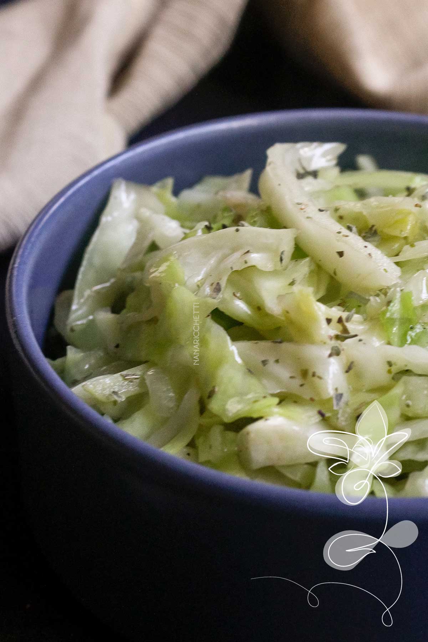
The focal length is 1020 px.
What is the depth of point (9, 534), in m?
0.345
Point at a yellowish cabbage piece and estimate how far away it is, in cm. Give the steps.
Location: (227, 255)
Endpoints: (145, 272), (294, 241)
Size in the image = sqrt((294 - 145)**2 + (272 - 241)**2) = 152 px
Physical size ~ 4.8 cm
Distance from the camera = focal length * physical size / size in the image = 1020 * 4.8 / 152 = 32.2 cm
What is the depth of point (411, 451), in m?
0.297
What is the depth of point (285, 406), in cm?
29.5
